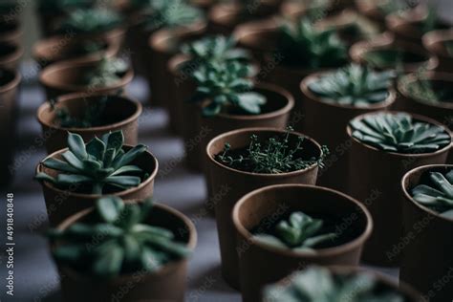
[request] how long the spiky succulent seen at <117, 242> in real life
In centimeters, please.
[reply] 8.0cm.
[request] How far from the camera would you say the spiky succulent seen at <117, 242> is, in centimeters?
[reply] 53.1cm.
